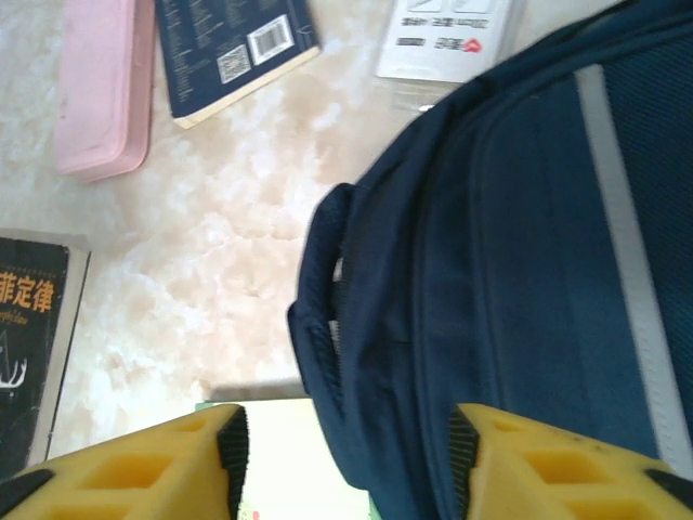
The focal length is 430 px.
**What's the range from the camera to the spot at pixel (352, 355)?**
Approximately 19.1 cm.

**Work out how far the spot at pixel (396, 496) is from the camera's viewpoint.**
Approximately 18.1 cm.

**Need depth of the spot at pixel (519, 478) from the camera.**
Approximately 6.1 cm.

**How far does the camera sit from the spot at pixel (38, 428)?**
Approximately 35.8 cm.

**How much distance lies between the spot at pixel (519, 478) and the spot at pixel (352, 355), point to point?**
Approximately 13.2 cm.

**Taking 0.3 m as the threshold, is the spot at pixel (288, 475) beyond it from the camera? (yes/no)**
No.

